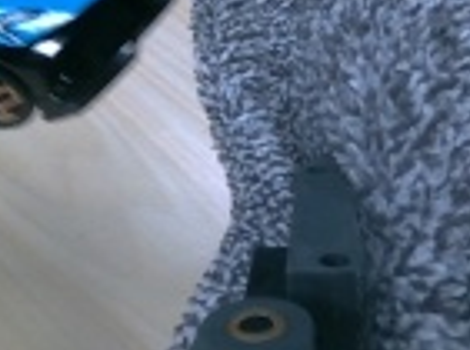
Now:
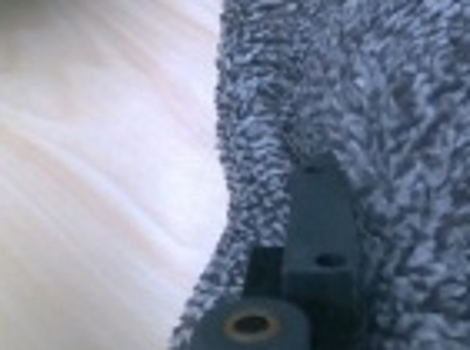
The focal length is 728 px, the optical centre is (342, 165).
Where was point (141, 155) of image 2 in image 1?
hidden
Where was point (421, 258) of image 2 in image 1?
moved
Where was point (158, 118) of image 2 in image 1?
hidden
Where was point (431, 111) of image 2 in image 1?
moved
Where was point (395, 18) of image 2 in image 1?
moved
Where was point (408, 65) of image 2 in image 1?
moved
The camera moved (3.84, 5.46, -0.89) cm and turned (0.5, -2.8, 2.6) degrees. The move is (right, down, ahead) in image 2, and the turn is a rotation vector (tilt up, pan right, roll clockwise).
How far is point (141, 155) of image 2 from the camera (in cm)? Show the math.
Same point in image 1: hidden, so can't triangulate
Estimated depth ≈ 22.3 cm
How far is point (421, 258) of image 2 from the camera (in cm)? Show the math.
Same point in image 1: it moved, so can't triangulate
Estimated depth ≈ 8.6 cm
